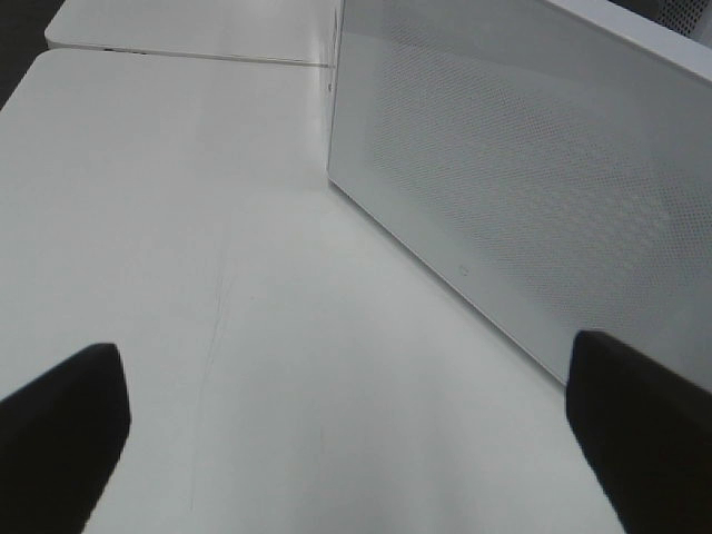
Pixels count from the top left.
Prompt: Give me the range from the camera to the point near x=523, y=166. Reply in plain English.
Response: I'd say 13.8 inches.

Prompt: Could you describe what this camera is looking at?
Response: The view shows a smooth, pale surface with a grey perforated panel standing along its right side. Two dark, rounded shapes, probably the gripper's fingers, reach in from the lower left and lower right. Nothing appears to be held between them.

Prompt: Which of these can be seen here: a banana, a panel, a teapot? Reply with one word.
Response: Panel

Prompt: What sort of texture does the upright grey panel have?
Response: It is covered in a fine pattern of tiny dots or holes.

Prompt: Which is closer to the camera if you compare point x=111, y=307 and point x=40, y=148? Reply in plain English.
Response: Point x=111, y=307, by the look of it.

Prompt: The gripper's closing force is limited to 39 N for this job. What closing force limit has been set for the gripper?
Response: The closing force limit is 39 N.

